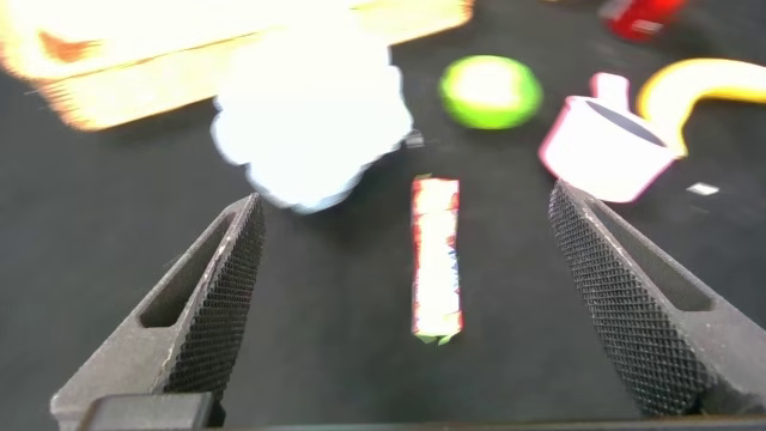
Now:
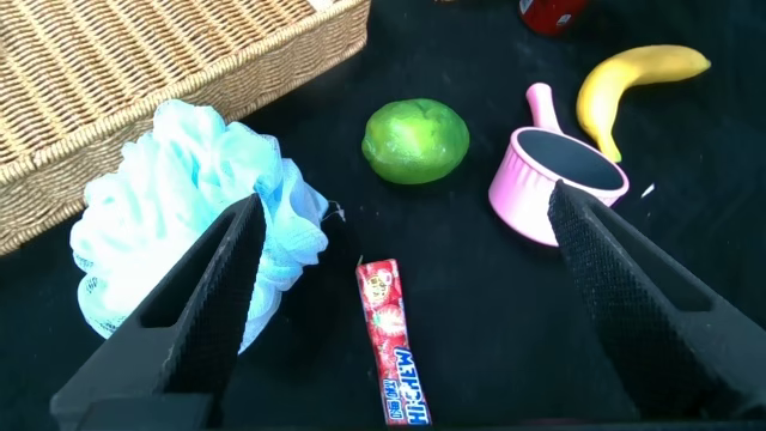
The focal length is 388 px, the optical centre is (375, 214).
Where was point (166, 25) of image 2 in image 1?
out of view
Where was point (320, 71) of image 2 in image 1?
[423, 32]
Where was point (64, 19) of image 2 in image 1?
out of view
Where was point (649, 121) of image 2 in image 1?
[721, 130]
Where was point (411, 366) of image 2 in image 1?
[453, 261]
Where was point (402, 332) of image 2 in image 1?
[452, 235]
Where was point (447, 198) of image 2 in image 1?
[509, 149]
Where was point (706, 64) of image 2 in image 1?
out of view
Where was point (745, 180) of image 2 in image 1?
out of view
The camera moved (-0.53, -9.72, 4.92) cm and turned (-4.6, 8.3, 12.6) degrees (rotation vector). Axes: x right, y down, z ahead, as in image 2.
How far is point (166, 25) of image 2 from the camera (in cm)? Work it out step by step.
Same point in image 1: out of view, so can't triangulate
Depth: about 31.9 cm
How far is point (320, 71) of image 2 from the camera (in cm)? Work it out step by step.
Same point in image 1: (423, 32)
Lens distortion: small
Corrected for the turn = (423, 32) rotated by (4.6, -8.3, -12.6) degrees = (322, -8)
Disparity in y = -8 - 71 = -79 px
Pixels from centre = -8 - 214 = -222 px
Depth = (focal length * move down - pixels from centre * move ahead) / disparity = (388 * (-9.72) - (-222) * 4.92) / (-79) = (-3771.36 - (-1092.24)) / (-79) = -2679.12 / (-79) = 33.9 cm
